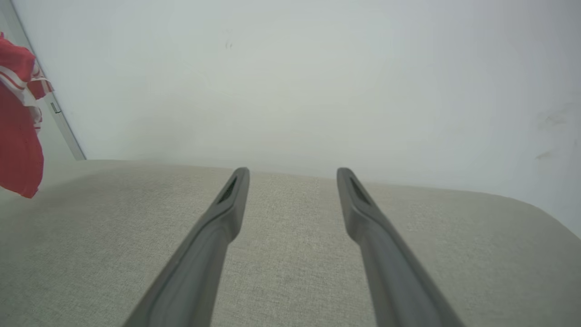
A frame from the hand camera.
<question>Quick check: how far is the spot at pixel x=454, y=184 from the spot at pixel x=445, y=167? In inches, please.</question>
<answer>2.2 in</answer>
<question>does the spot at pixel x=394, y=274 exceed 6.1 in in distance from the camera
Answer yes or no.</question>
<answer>No</answer>
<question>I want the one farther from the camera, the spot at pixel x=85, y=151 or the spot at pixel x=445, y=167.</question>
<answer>The spot at pixel x=85, y=151</answer>
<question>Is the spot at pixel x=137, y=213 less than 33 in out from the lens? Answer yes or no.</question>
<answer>Yes</answer>
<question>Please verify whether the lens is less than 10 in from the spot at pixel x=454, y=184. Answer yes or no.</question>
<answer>No</answer>
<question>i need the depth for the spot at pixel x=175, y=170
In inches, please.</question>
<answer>19.2 in</answer>
